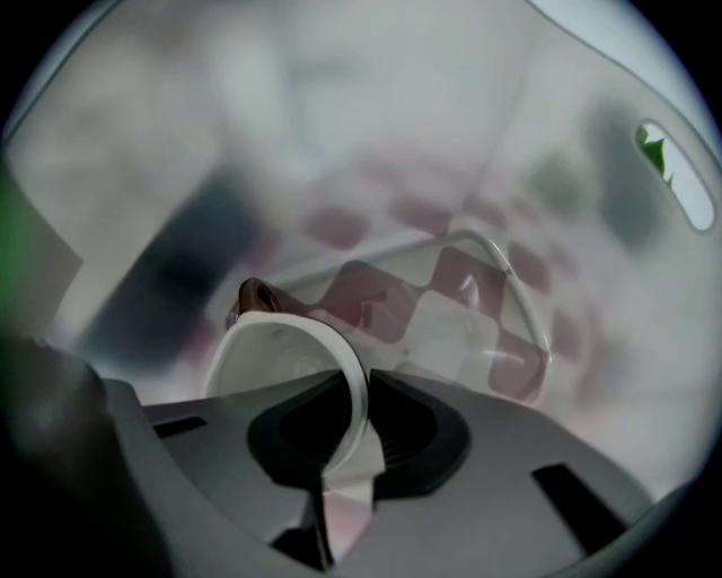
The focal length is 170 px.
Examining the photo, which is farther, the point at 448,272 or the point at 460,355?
the point at 448,272

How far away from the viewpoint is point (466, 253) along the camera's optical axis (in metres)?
0.181

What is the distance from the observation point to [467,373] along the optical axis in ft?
0.431

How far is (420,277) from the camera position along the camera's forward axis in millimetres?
173

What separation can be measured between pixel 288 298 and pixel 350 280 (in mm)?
69

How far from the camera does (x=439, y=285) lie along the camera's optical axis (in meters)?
0.168

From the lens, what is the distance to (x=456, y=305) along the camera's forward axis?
15.8cm

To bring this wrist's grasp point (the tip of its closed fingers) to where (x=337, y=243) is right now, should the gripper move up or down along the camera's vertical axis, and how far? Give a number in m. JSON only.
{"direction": "up", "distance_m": 0.097}

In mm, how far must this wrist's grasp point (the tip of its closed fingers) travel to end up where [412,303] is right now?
87

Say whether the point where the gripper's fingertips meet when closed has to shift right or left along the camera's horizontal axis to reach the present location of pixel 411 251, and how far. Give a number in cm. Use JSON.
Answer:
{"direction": "right", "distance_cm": 6.3}

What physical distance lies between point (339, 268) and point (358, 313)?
0.053 metres

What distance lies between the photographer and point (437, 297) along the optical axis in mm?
163

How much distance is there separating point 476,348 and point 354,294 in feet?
0.430

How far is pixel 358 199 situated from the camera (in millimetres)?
164

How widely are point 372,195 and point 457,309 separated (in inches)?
5.69

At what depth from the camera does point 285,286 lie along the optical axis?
176 millimetres

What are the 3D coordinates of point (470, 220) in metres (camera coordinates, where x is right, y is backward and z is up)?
(0.147, -0.198, 0.085)

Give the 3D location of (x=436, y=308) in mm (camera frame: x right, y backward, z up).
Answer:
(73, -159, -24)

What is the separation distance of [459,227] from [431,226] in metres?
0.040

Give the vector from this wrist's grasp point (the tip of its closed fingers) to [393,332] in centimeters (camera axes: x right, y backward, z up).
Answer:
(3.7, -4.7, 0.8)

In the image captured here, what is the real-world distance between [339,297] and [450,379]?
13.1 cm

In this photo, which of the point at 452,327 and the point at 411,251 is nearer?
the point at 452,327

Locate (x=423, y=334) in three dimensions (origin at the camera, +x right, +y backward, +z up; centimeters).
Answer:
(5.8, -15.0, -4.7)

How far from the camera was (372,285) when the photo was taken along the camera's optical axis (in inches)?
6.79
